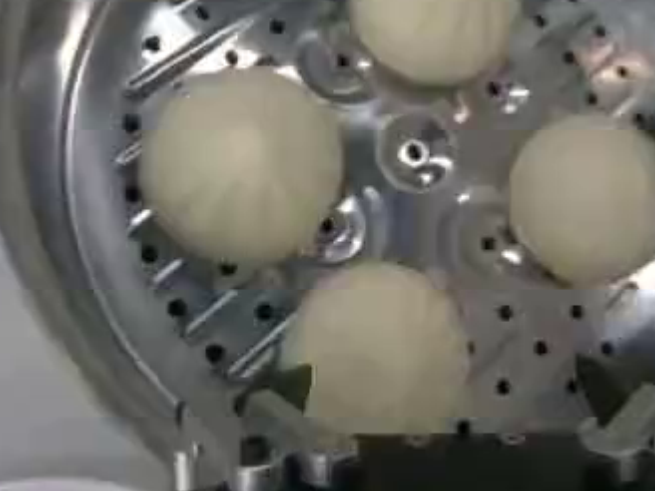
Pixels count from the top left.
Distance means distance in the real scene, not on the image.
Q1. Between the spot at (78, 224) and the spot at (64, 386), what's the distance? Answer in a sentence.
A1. The segment joining the spot at (78, 224) and the spot at (64, 386) has a length of 17.4 cm.

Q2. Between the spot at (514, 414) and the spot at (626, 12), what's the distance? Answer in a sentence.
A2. The segment joining the spot at (514, 414) and the spot at (626, 12) has a length of 19.6 cm.

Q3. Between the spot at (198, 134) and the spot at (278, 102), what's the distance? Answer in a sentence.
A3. The segment joining the spot at (198, 134) and the spot at (278, 102) has a length of 2.9 cm.

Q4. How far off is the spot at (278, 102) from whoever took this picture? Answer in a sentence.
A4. Looking through the camera, the spot at (278, 102) is about 23.2 cm away.

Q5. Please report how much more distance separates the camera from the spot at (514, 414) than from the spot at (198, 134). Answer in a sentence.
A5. The depth of the spot at (514, 414) exceeds that of the spot at (198, 134) by 4.5 cm.

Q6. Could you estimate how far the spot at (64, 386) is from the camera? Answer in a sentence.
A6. The distance between the camera and the spot at (64, 386) comes out to 39.2 cm.

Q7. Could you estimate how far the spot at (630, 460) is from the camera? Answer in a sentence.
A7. The distance between the lens and the spot at (630, 460) is 12.2 cm.

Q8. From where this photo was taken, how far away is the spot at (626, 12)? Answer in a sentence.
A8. From the look of it, the spot at (626, 12) is 29.3 cm from the camera.

